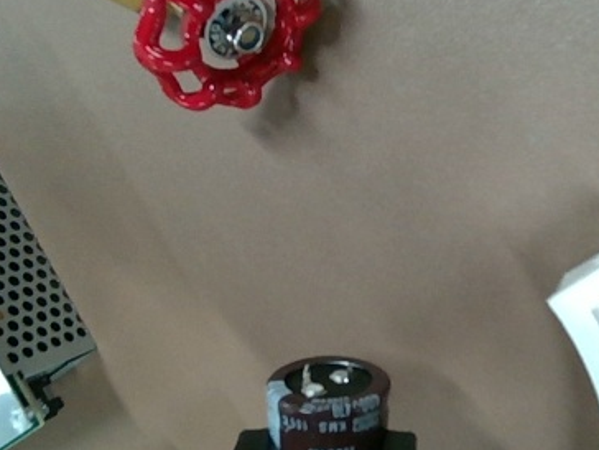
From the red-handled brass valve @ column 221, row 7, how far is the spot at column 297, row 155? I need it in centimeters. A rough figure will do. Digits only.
5

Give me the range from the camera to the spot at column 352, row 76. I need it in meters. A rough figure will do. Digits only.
0.18

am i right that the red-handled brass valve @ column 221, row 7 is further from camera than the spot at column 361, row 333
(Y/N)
N

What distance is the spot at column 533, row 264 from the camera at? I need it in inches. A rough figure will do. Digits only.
7

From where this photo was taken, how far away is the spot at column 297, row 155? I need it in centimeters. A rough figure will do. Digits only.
20

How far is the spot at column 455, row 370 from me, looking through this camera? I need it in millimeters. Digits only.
183

